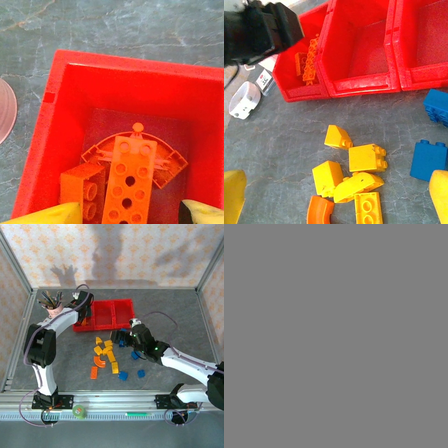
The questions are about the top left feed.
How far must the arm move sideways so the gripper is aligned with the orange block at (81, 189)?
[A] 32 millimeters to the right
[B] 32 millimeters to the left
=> [B]
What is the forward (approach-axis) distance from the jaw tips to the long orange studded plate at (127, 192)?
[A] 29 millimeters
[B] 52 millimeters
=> [B]
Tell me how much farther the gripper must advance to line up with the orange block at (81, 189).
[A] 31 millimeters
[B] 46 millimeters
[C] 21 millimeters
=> [B]
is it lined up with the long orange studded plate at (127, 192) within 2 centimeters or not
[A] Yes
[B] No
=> [B]
